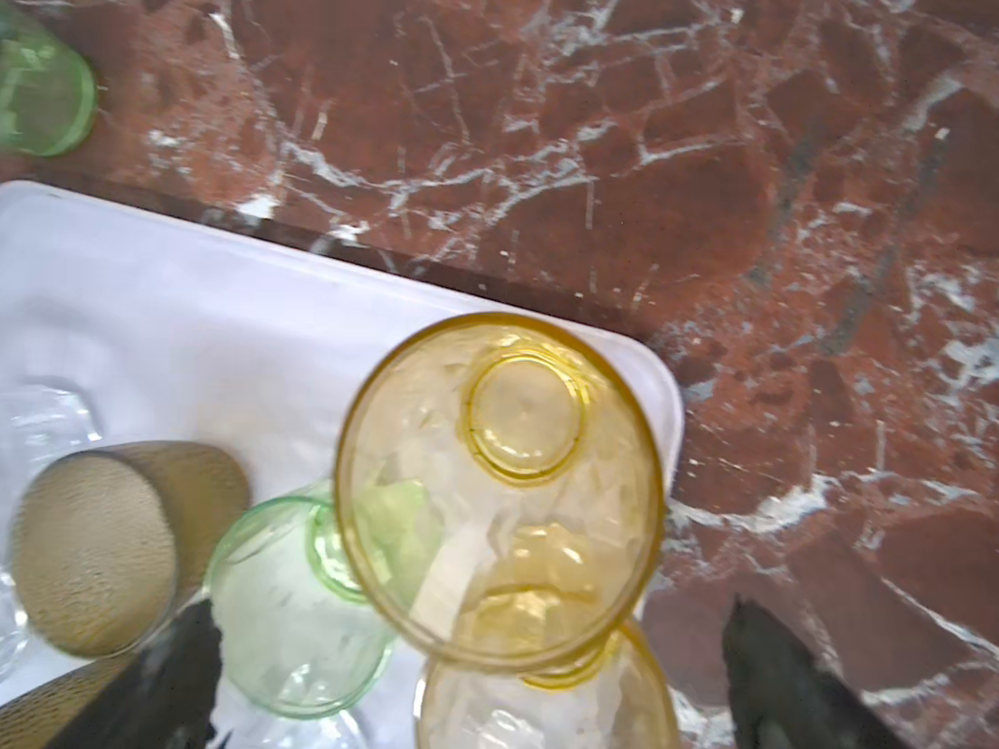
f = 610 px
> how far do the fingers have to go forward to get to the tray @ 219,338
0.208 m
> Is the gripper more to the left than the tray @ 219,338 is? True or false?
false
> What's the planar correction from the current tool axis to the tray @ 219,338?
left by 0.130 m / down by 0.077 m
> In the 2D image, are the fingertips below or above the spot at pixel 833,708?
above
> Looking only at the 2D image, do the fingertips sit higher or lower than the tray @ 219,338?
lower
